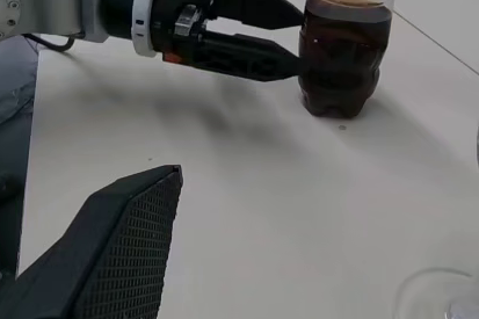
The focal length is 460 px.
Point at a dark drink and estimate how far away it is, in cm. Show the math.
Location: (343, 40)
Edges: (300, 51), (380, 64)
Size in the image = √((380 − 300)² + (64 − 51)²) = 81 px
Real size ≈ 6.3 cm
Depth = focal length × real size / size in the image = 460 × 6.3 / 81 = 35.8 cm
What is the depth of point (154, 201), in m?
0.09
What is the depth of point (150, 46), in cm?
31.0
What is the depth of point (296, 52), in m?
0.46
